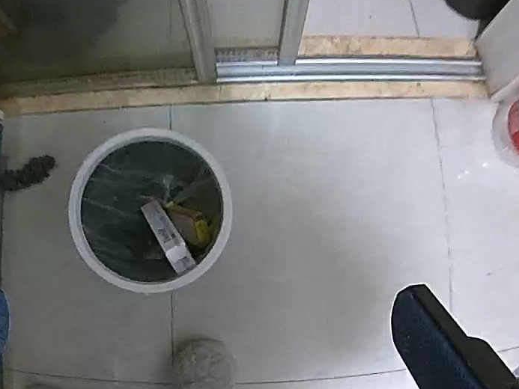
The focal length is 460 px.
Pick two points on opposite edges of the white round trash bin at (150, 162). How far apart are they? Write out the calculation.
Physical span ≈ 25.6 cm
Edges: (149, 128), (149, 293)
Span in pixels = 293 - 128 = 165 px
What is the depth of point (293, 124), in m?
0.989
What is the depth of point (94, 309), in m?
0.918
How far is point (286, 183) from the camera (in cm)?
95.9
